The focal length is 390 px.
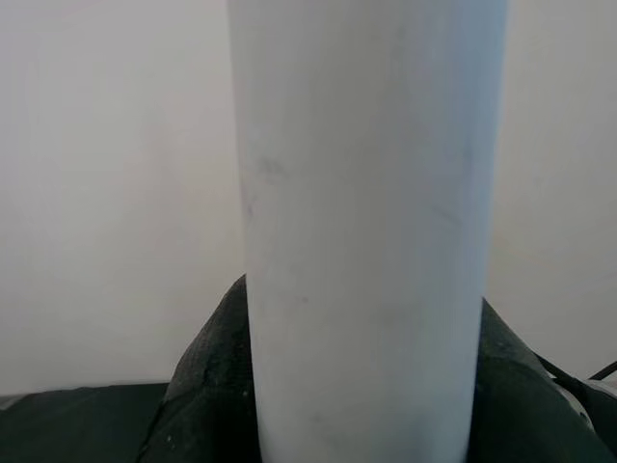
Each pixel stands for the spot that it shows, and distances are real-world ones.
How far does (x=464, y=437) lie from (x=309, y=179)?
2.01 inches

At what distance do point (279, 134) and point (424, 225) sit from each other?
2.8 cm

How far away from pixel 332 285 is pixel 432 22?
0.043m

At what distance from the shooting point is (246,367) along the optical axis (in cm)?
6.6

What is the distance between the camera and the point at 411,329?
0.221 ft

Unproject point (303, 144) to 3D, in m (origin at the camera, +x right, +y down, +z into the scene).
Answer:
(-0.001, -0.014, 0.062)

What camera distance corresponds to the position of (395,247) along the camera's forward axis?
2.56 inches

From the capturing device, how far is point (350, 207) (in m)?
0.063

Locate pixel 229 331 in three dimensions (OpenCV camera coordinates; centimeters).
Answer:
(-1.5, 1.8, 7.1)

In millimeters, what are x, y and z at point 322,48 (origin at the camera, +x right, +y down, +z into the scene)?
(2, -26, 55)

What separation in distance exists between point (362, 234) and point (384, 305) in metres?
0.013

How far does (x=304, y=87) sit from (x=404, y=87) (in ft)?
0.048

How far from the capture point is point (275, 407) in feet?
0.206

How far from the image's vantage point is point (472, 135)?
2.45 inches

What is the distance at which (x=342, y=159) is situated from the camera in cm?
6.1

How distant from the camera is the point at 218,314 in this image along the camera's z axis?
0.248 feet

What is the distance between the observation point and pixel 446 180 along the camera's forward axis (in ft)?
0.207
